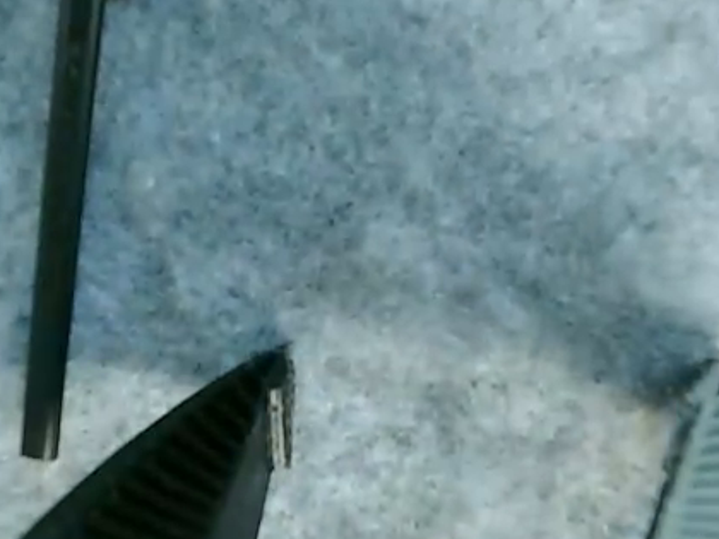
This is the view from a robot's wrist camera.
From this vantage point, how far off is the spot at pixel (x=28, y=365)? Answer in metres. Roughly 0.141 m from the viewpoint.
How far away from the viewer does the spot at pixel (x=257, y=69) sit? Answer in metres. Roughly 0.137 m.
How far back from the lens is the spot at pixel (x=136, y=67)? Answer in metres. I'd estimate 0.138 m.
